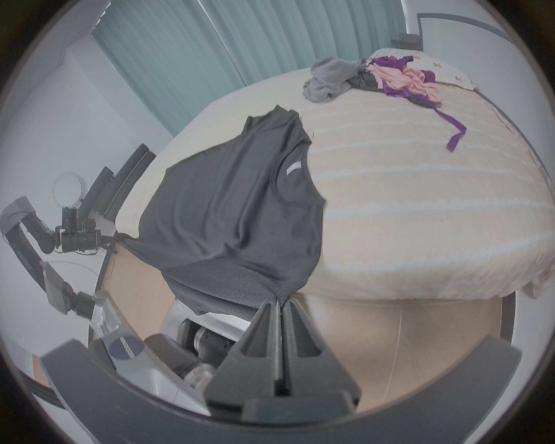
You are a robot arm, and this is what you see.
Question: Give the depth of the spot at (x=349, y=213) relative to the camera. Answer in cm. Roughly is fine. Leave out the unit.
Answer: 19

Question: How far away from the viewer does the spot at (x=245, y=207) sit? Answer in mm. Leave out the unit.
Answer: 251

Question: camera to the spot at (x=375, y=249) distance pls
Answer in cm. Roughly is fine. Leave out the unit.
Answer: 16

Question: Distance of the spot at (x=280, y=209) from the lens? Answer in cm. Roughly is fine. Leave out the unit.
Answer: 24

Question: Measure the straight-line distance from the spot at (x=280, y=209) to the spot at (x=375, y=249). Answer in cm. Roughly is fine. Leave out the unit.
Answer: 15

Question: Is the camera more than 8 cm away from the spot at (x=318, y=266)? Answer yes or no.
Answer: yes

